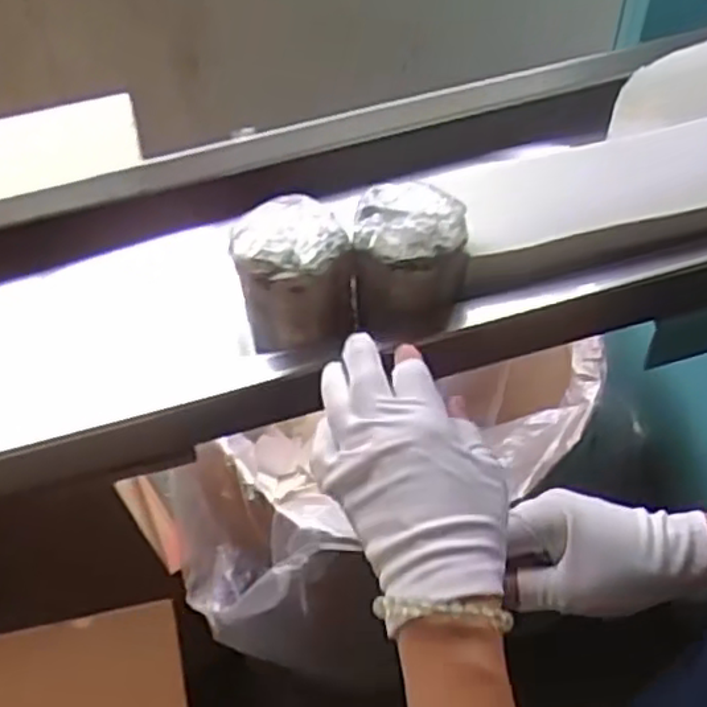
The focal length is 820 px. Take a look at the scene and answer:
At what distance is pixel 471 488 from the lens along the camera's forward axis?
0.41 meters

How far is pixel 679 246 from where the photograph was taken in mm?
662

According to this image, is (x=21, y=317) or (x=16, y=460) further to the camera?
(x=21, y=317)

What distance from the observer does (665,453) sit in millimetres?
1174

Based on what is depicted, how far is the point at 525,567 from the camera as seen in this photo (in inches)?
18.58

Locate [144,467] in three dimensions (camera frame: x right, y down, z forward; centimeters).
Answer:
(-16.0, 8.7, 62.8)

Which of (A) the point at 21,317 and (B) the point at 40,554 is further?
(B) the point at 40,554

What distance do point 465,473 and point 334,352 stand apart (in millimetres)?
238

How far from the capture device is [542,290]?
65.6cm

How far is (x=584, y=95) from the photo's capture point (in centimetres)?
82.5

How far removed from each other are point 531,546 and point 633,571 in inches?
2.25

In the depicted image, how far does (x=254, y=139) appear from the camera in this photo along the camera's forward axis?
763mm

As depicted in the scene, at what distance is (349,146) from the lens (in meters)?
0.78

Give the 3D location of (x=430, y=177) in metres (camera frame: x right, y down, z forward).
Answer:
(0.076, -0.175, 0.816)

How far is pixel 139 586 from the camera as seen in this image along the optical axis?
106.3 centimetres

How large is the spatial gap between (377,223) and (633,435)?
0.71 meters

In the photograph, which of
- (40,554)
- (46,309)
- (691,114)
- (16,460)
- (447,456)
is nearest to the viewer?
(447,456)

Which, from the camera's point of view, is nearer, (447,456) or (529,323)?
(447,456)

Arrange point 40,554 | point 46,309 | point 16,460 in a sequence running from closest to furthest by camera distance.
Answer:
point 16,460, point 46,309, point 40,554

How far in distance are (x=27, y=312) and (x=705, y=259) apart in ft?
2.00

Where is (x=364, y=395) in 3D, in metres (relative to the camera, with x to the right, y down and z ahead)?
(0.006, 0.024, 0.457)

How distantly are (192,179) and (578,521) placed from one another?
488 millimetres

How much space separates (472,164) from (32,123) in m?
0.46
